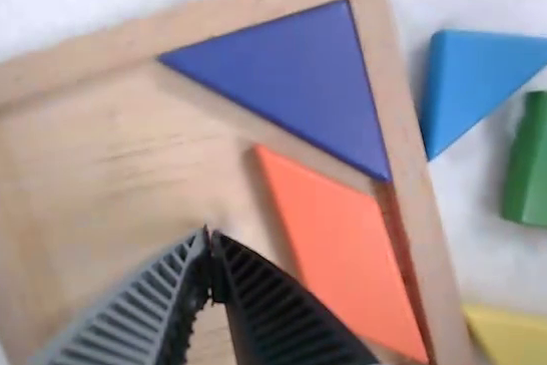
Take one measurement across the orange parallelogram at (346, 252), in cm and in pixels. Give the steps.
True span ≈ 2.5 cm
Endpoints: (299, 270), (389, 236)
Span in the image = √((389 - 299)² + (270 - 236)²) = 96 px
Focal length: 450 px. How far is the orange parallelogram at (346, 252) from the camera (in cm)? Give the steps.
Distance = focal length × true span / span in the image = 450 × 2.5 / 96 = 11.7 cm
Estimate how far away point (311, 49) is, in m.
0.112
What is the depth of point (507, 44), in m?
0.115
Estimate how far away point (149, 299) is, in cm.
9.8
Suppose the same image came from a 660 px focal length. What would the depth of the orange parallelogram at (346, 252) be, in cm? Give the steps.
Distance = focal length × true span / span in the image = 660 × 2.5 / 96 = 17.2 cm
